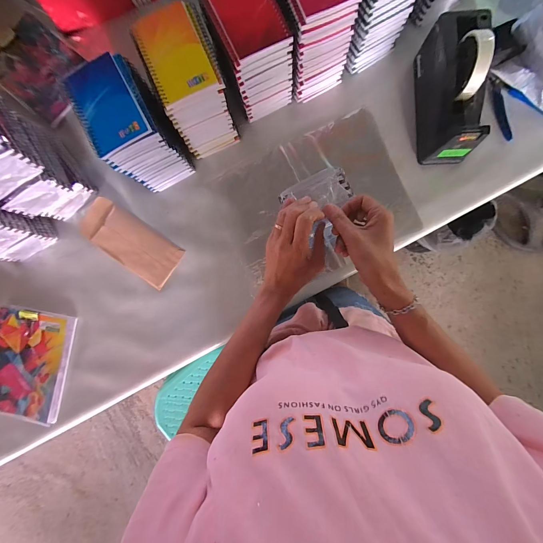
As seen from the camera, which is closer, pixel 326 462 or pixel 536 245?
pixel 326 462

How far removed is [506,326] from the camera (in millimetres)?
1184

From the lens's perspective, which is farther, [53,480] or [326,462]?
[53,480]

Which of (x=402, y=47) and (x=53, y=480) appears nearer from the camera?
(x=402, y=47)

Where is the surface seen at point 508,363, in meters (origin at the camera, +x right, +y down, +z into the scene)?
(1.041, 0.406, 1.167)

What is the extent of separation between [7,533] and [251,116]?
1.980 meters

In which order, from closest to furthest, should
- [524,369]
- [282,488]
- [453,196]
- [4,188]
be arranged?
[282,488], [4,188], [453,196], [524,369]

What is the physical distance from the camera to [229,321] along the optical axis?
0.492m

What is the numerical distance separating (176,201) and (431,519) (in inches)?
20.47

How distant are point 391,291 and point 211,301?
0.317 metres

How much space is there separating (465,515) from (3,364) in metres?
0.694

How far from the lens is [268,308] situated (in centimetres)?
38.2

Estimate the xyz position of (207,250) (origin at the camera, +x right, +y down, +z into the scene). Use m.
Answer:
(-0.121, -0.039, 0.502)

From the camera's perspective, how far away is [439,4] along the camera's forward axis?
45.4 centimetres

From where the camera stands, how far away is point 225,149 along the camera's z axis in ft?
1.633

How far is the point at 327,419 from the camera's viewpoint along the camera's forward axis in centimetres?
21.1

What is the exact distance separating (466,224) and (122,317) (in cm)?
109.5

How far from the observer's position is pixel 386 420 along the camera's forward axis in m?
0.207

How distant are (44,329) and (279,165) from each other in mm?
528

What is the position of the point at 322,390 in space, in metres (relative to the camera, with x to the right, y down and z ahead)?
(0.047, 0.109, 0.242)

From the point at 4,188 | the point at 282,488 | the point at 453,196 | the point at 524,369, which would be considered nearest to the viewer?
the point at 282,488

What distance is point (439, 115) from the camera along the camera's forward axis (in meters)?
0.426

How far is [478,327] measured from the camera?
1.199 metres
